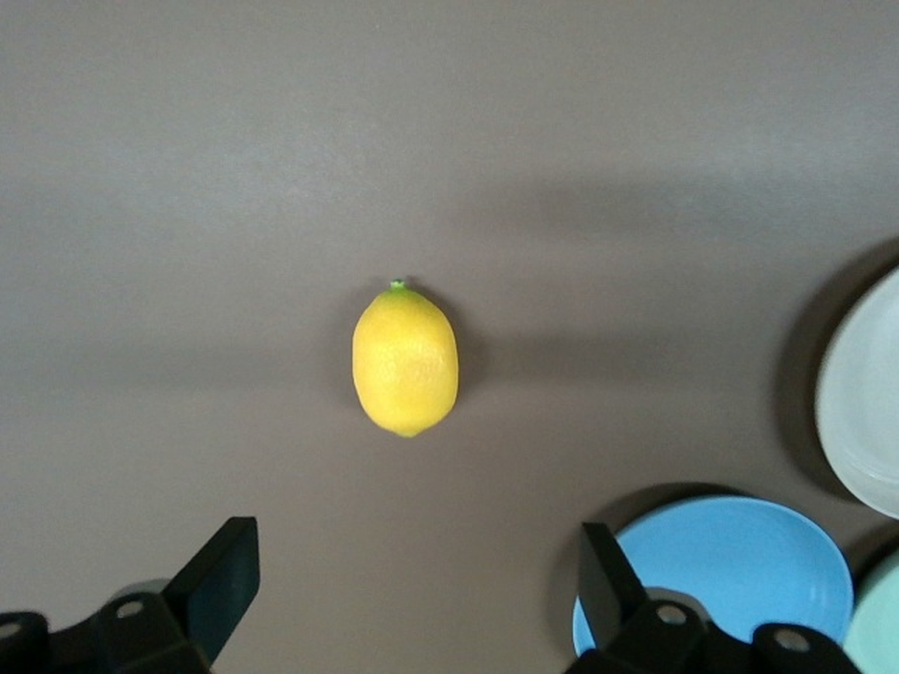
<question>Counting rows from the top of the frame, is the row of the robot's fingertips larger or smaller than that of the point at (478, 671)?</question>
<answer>smaller</answer>
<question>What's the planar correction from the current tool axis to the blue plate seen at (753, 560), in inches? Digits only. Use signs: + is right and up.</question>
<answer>(9.0, -4.6)</answer>
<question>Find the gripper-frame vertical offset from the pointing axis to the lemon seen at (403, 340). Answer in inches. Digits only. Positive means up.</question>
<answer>2.0</answer>
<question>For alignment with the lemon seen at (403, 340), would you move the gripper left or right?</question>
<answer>left</answer>
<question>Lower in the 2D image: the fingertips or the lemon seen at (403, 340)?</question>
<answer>the fingertips</answer>
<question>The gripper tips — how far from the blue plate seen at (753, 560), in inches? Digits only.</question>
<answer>13.3</answer>
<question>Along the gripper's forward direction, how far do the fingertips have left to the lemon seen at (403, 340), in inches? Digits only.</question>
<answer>5.6</answer>
